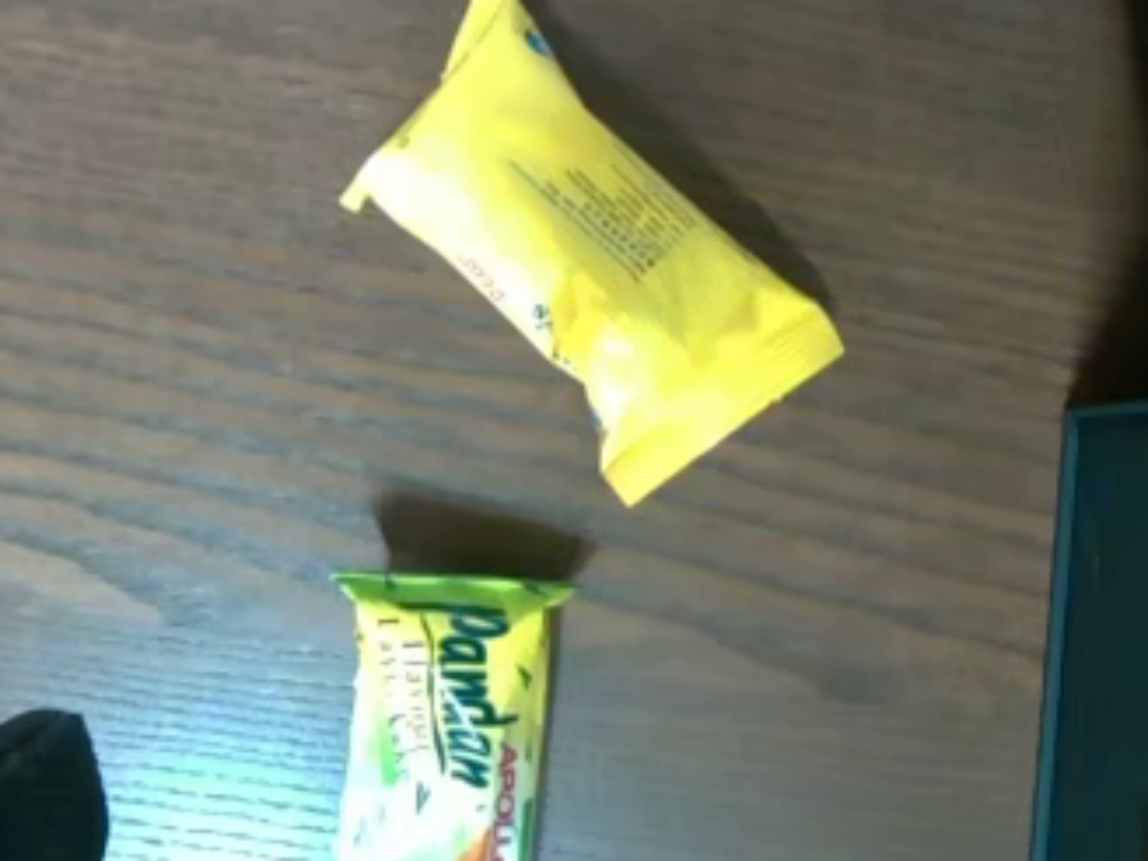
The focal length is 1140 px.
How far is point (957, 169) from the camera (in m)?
0.30
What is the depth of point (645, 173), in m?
0.26
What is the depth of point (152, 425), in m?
0.28
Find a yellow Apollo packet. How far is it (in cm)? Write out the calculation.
Pixel: (509, 180)
Opposite edges: (428, 103), (741, 423)
Size in the image = √((741 − 428)² + (423 − 103)²) = 448 px
Real size ≈ 10.2 cm
Distance from the camera = focal length × real size ÷ size in the image = 1140 × 10.2 ÷ 448 = 26.0 cm
